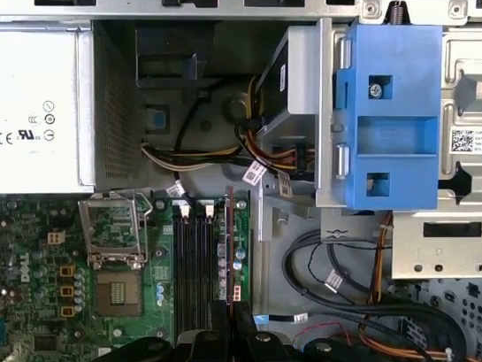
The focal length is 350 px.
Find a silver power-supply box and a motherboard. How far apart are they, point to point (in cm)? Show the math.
Silver power-supply box: at (29, 109), depth ~ 16.4 cm
Motherboard: at (95, 275), depth ~ 31.3 cm
Offset across the image ~ 11.0 cm
Depth offset = 31.3 - 16.4 = 14.9 cm
Distance = sqrt(offset across the image**2 + depth offset**2) = sqrt(11.0**2 + 14.9**2) = 18.5 cm
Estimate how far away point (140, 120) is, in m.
0.290
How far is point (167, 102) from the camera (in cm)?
31.3
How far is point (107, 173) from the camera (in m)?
0.188
